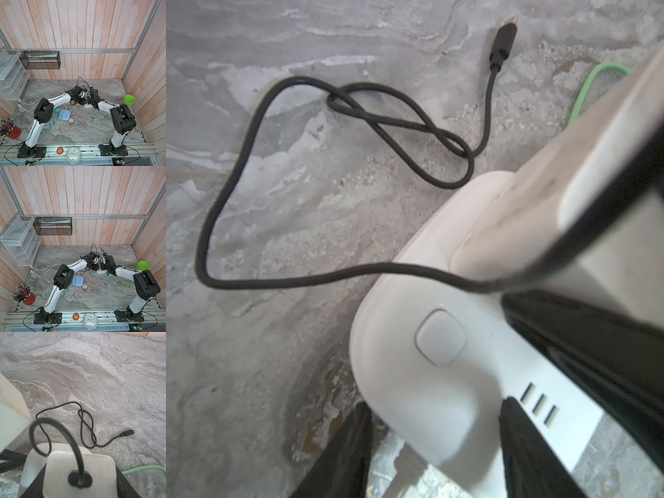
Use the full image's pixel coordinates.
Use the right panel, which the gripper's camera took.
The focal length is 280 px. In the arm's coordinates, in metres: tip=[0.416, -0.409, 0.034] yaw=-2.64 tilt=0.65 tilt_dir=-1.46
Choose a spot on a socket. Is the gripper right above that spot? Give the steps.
Socket: pixel (401, 388)
Where the gripper would land: (432, 415)
Offset right in the picture ≈ -0.010 m
Offset up in the picture ≈ 0.010 m
Picture right, in the arm's axes = (cos(yaw), sin(yaw)) = (cos(-2.64), sin(-2.64)) = (-0.877, -0.481)
Picture up, in the arm's axes = (-sin(yaw), cos(yaw)) = (0.481, -0.877)
Move = offset right * picture right + offset up * picture up = -0.010 * (-0.877, -0.481) + 0.010 * (0.481, -0.877) = (0.014, -0.004) m
New position = tip + move = (0.416, -0.409) + (0.014, -0.004) = (0.430, -0.413) m
Length of the move = sqrt(0.014^2 + (-0.004)^2) = 0.015 m
Lined up (within 0.02 m)? 0.015 < 0.02, so yes
